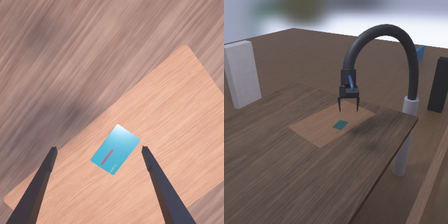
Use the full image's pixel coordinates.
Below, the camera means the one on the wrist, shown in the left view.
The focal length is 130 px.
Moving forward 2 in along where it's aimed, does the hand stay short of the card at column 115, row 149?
Yes
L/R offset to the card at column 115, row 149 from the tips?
Looks like 31 mm to the right.
